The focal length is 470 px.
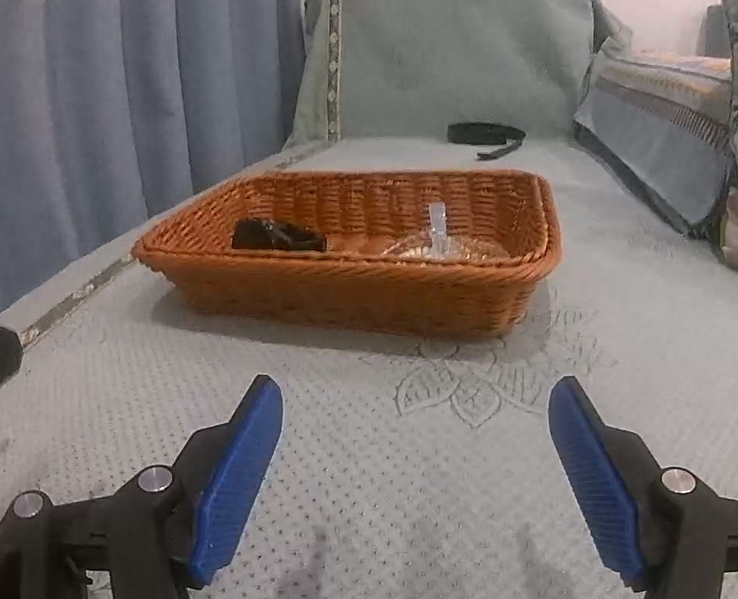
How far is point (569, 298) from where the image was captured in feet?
1.06

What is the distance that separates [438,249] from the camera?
1.096 ft

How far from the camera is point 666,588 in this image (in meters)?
0.05

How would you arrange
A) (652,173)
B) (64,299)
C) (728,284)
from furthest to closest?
(652,173)
(64,299)
(728,284)

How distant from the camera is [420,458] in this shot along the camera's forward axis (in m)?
0.20

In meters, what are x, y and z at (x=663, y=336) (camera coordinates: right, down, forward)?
(0.195, 0.027, 0.271)

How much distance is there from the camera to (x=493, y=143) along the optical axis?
3.261 ft

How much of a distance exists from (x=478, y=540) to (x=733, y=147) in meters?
0.43

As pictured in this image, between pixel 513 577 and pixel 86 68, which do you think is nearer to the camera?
pixel 513 577

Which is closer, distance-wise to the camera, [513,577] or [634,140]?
[513,577]

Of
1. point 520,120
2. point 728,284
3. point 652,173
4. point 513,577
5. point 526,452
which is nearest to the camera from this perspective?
point 513,577

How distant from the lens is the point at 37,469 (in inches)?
7.92

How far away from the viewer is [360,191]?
419 millimetres

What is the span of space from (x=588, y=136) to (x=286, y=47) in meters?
0.86

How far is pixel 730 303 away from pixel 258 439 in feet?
1.26

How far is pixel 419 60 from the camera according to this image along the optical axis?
108.6cm

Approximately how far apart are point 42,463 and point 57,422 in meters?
0.04

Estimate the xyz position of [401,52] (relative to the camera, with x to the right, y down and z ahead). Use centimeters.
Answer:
(7.1, -63.1, 109.3)

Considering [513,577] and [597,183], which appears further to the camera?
[597,183]

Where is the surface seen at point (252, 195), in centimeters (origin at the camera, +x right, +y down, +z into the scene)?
(-11.4, -9.9, 44.2)

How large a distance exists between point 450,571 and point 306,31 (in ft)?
4.46

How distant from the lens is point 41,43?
1.488 feet

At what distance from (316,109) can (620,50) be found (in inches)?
31.88
